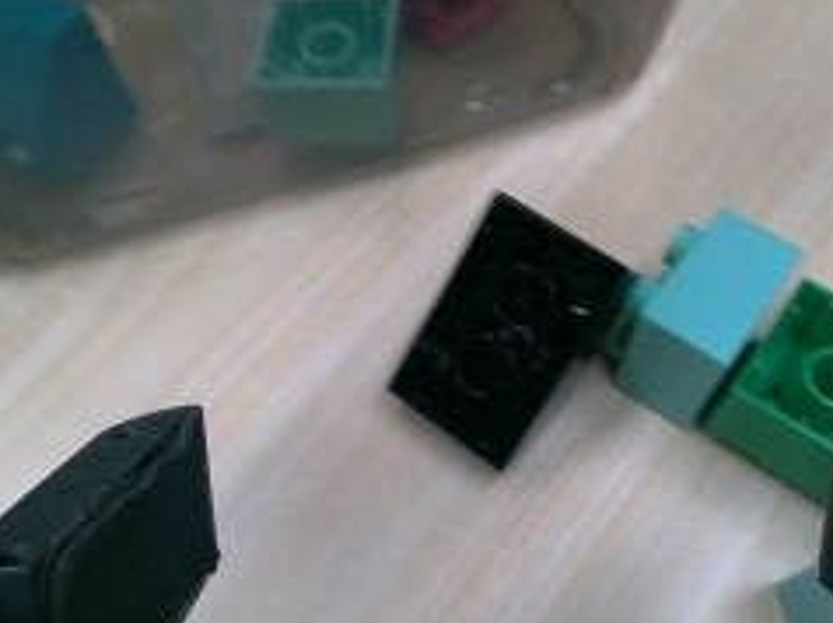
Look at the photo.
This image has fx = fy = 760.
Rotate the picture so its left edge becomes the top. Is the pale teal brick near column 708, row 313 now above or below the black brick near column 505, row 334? below
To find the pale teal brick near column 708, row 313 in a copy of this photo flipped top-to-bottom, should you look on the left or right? right
